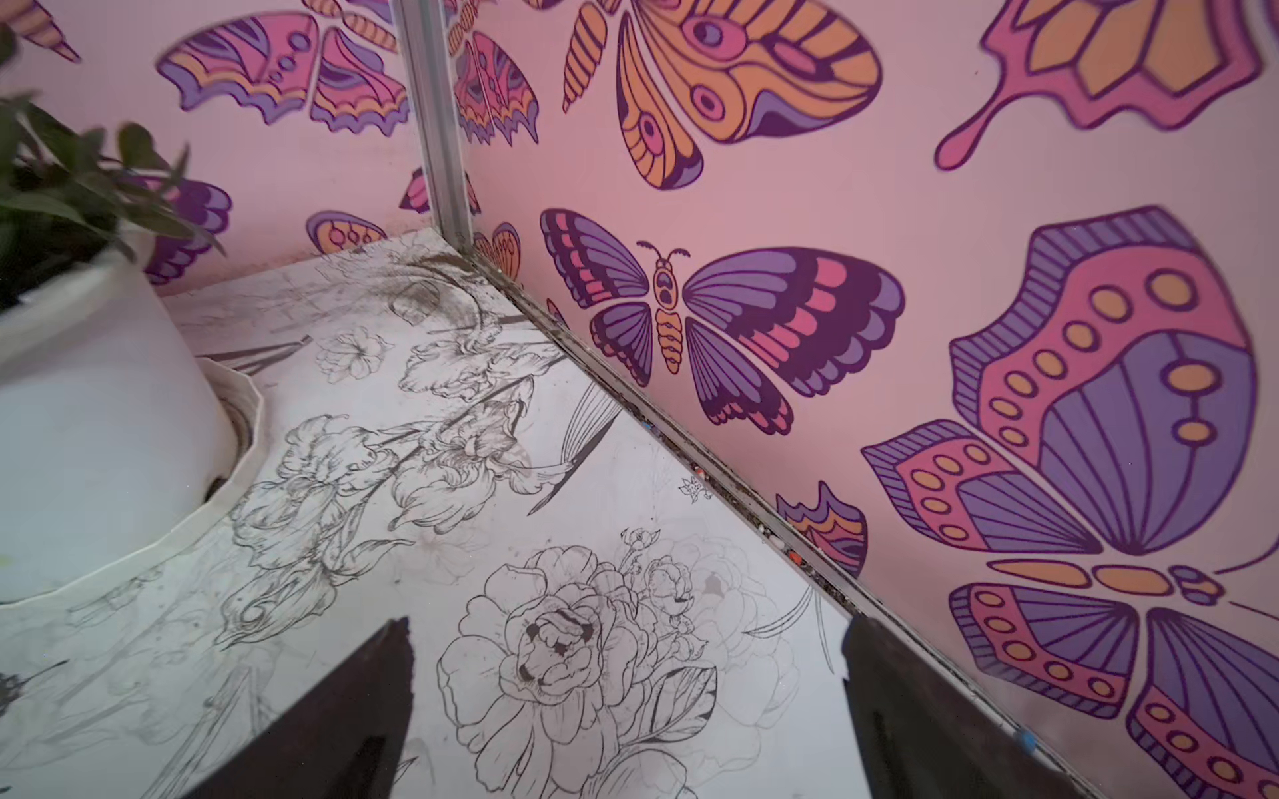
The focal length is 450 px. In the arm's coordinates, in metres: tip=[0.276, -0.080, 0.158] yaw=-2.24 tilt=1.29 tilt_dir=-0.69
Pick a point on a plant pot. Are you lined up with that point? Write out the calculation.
Plant pot: at (102, 415)
Where the gripper would land if lowered vertically: (599, 786)
Error right in the image: about -0.229 m
Error up in the image: about 0.102 m
Image right, in the arm's axes = (cos(yaw), sin(yaw)) = (cos(-2.24), sin(-2.24)) = (-0.620, -0.784)
Image up, in the arm's axes = (-sin(yaw), cos(yaw)) = (0.784, -0.620)
Move = error right * image right + error up * image up = -0.229 * (-0.620, -0.784) + 0.102 * (0.784, -0.620) = (0.222, 0.116) m
Target = tip + move = (0.276, -0.080) + (0.222, 0.116) = (0.498, 0.036) m
Length of the move = sqrt(0.222^2 + 0.116^2) = 0.250 m
Lined up (within 0.02 m)? 0.250 >= 0.02, so no
